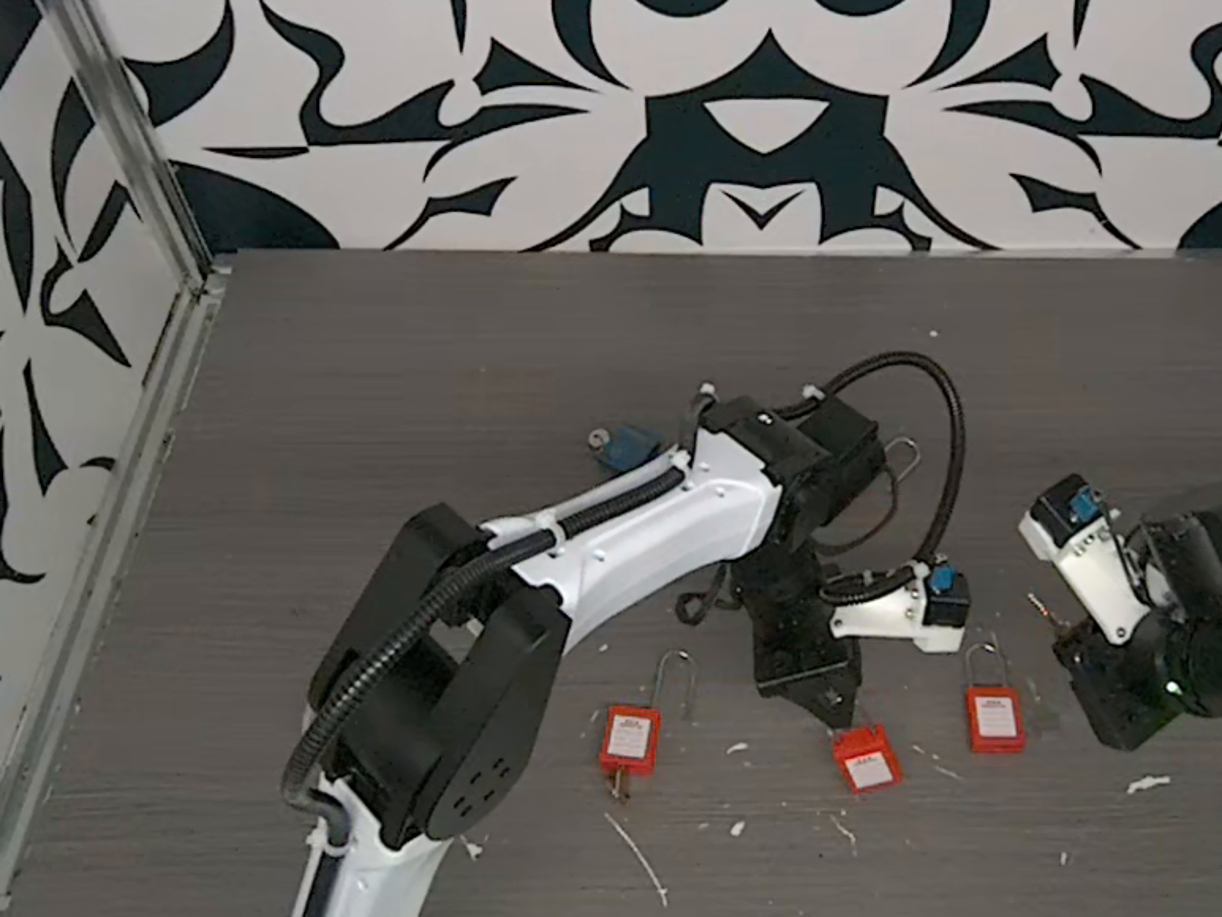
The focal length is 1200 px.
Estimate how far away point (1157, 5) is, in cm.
107.3
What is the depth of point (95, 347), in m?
1.129
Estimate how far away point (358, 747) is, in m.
0.540
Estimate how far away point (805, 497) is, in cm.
69.2
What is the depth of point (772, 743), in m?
0.917
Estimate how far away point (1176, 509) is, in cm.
59.6
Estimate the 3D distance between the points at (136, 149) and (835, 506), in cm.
79.1
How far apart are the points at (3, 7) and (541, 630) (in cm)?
83.3
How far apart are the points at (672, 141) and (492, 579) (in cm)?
71.4
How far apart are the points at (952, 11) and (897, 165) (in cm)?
17.6
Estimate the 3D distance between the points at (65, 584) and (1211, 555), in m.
0.939
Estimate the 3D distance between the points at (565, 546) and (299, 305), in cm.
76.7
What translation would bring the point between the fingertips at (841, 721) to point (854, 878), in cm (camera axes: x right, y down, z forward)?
0.8, 11.0, -0.5
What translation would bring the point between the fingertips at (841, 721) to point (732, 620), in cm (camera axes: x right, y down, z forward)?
-7.9, -8.5, -6.5
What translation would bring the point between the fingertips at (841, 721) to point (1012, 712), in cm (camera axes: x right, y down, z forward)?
13.5, 0.7, 4.9
